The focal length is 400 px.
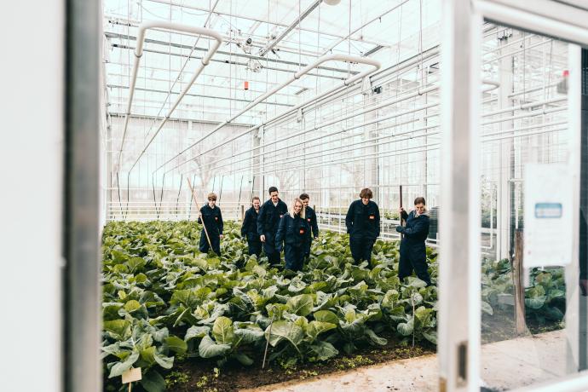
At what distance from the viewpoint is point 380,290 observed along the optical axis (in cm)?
546

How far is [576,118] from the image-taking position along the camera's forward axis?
2.08 metres

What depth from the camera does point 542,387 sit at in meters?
1.85

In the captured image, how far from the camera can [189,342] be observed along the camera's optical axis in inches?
149

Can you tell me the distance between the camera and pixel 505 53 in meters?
2.13

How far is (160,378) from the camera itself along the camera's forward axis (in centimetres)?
317

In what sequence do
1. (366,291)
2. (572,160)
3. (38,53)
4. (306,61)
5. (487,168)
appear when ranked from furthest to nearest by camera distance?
1. (306,61)
2. (366,291)
3. (487,168)
4. (572,160)
5. (38,53)

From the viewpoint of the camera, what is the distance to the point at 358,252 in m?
7.55

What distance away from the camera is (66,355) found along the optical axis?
104 centimetres

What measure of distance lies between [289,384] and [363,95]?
11231 mm

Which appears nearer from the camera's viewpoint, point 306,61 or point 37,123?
point 37,123

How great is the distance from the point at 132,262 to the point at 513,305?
567 cm

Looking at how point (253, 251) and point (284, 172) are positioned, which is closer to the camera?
point (253, 251)

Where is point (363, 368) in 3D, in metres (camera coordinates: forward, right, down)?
(3.71, 0.65, 1.62)

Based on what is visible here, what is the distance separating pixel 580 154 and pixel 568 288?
0.71 meters

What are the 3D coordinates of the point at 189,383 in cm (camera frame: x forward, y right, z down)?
(336, -89, 159)

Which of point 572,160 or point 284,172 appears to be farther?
point 284,172

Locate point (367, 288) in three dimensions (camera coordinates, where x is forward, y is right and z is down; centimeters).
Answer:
(563, 105, 132)

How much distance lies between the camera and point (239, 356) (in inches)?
143

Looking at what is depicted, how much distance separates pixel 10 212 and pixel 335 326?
10.9ft

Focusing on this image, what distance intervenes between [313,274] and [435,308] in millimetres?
2108

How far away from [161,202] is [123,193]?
2.55 m

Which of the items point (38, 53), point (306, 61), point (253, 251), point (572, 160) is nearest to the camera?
point (38, 53)
